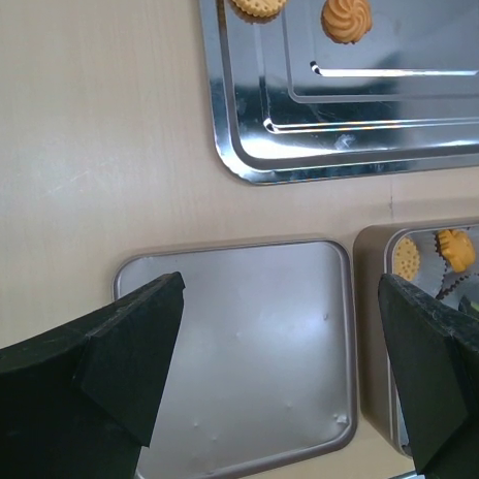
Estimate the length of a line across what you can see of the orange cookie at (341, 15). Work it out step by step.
Physical size ≈ 4.0 cm
Endpoints: (322, 15), (371, 15)
Size in the image = 371 - 322 = 49 px
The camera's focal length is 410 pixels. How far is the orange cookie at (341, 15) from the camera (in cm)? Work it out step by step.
Depth = focal length × physical size / size in the image = 410 × 4.0 / 49 = 33.5 cm
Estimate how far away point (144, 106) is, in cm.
28.9
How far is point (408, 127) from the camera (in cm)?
35.9
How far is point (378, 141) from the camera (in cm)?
35.0
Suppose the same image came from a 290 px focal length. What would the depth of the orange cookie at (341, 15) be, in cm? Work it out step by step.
Depth = focal length × physical size / size in the image = 290 × 4.0 / 49 = 23.7 cm
